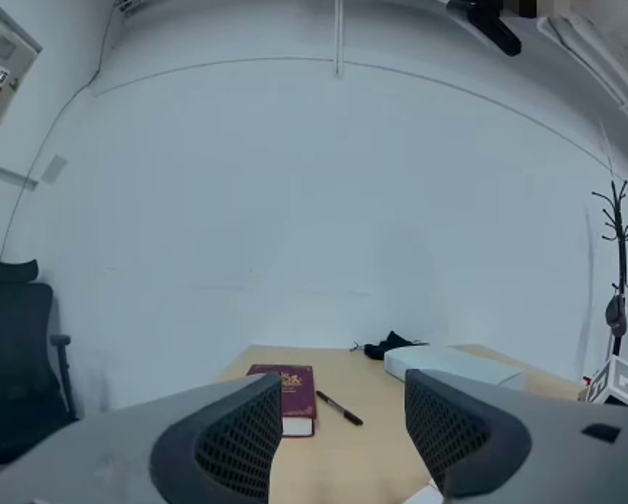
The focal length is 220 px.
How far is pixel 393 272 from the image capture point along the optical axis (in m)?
0.824

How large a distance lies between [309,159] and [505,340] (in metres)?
1.248

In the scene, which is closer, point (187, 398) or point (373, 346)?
point (187, 398)

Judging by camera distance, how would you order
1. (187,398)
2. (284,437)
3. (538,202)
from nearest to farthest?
(187,398) → (284,437) → (538,202)

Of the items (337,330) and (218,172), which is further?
(218,172)

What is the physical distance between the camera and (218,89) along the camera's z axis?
92.2cm

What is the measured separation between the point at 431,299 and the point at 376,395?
1.719 feet

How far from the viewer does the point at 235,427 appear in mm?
55

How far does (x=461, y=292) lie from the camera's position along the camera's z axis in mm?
810

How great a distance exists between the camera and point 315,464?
23.8 centimetres

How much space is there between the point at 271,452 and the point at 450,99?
1433 millimetres

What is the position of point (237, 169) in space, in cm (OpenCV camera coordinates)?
(-32.0, -34.1, 87.4)

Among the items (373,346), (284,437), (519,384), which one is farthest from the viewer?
(373,346)

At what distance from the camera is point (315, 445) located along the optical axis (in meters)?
0.280

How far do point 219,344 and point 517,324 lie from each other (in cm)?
138.4

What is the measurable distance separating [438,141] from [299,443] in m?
1.197

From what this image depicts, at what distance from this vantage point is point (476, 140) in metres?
0.886

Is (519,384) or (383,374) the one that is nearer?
(519,384)

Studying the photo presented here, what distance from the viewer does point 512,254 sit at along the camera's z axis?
2.701 feet

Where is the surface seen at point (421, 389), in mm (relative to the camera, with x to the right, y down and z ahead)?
(41, 54, 70)

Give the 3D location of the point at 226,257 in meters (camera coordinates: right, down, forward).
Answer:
(-0.339, 0.020, 0.837)

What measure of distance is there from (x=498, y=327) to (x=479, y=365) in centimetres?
59.0

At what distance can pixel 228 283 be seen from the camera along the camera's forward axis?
82.7cm
